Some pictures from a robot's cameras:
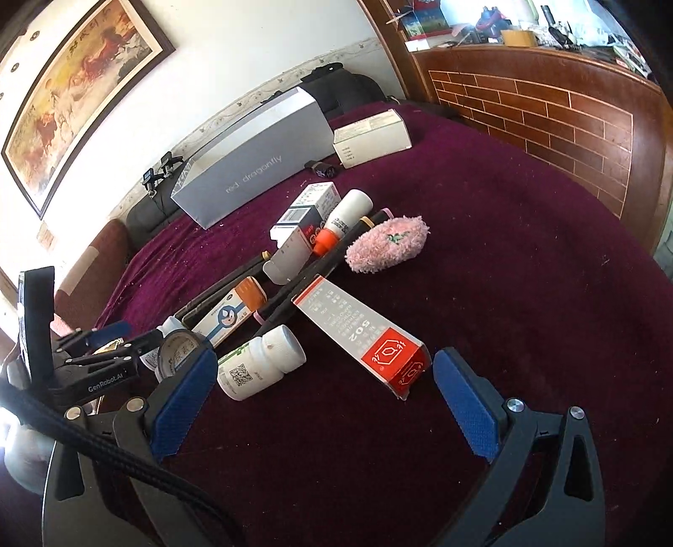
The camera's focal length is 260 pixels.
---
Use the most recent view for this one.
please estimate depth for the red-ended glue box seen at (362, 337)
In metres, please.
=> 0.132
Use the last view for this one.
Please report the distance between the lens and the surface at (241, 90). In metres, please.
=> 1.228
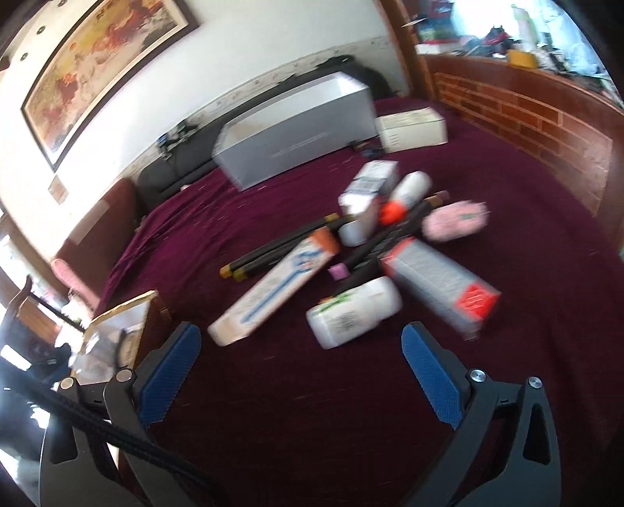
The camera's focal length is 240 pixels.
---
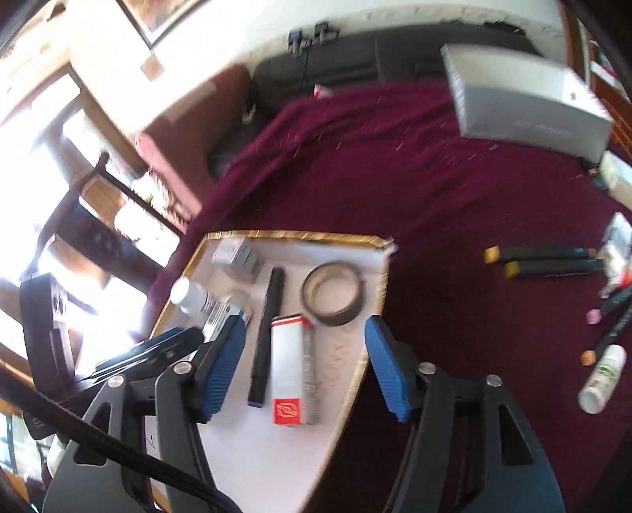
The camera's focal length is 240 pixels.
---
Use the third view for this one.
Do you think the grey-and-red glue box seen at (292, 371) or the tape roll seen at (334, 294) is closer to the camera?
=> grey-and-red glue box
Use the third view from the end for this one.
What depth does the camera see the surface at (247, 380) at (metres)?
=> 0.150
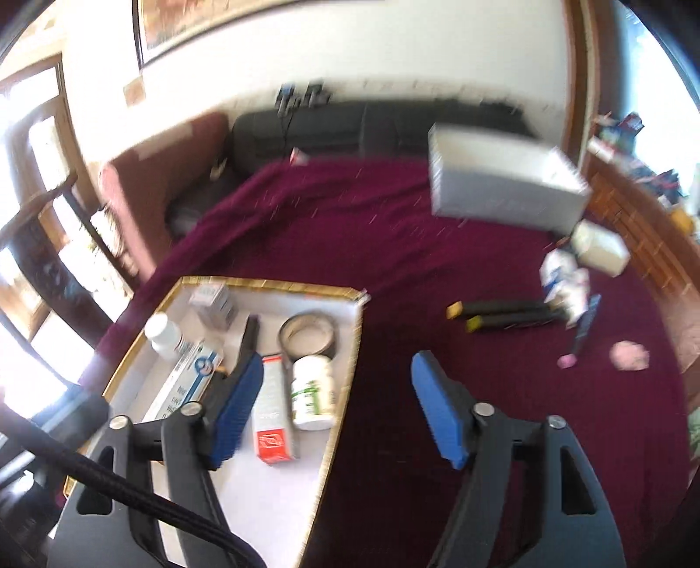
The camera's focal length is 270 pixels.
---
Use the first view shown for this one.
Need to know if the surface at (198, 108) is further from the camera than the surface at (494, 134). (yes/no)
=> Yes
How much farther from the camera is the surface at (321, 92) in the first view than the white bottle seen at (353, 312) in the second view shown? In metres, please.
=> 1.004
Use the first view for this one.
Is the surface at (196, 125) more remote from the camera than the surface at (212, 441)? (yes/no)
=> Yes
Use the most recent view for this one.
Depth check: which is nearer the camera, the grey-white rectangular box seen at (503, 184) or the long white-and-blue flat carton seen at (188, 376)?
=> long white-and-blue flat carton
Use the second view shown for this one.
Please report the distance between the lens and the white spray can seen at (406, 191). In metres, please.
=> 0.224
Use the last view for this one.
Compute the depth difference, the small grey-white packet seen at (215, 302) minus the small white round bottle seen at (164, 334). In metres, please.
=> 0.043
